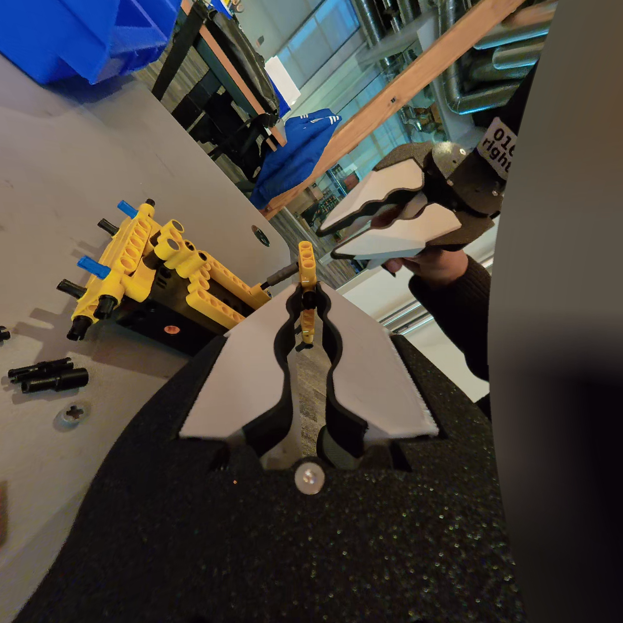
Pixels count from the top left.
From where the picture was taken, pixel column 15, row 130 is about 14 cm away.
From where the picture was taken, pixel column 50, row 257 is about 12 cm away.
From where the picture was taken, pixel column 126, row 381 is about 12 cm away.
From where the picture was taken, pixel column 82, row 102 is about 20 cm away.
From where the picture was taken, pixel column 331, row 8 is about 485 cm away.
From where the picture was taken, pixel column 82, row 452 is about 9 cm away.
